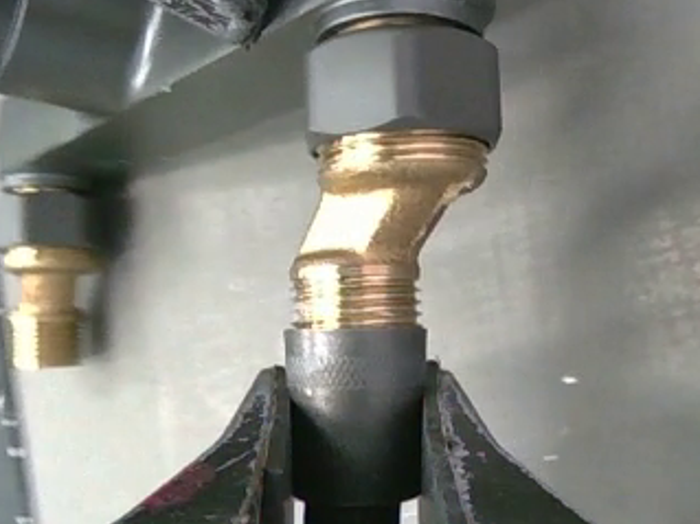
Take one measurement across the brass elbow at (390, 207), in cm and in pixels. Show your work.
True size ≈ 2.8 cm
Edge pixels: (363, 325), (409, 131)
Size in the image = √((409 - 363)² + (325 - 131)²) = 199 px
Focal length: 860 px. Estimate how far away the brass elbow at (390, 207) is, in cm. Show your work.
Distance = focal length × true size / size in the image = 860 × 2.8 / 199 = 12.1 cm
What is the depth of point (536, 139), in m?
0.169
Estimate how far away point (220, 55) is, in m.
0.146
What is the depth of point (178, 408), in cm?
23.1
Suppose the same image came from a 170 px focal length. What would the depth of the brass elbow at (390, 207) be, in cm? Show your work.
Distance = focal length × true size / size in the image = 170 × 2.8 / 199 = 2.4 cm
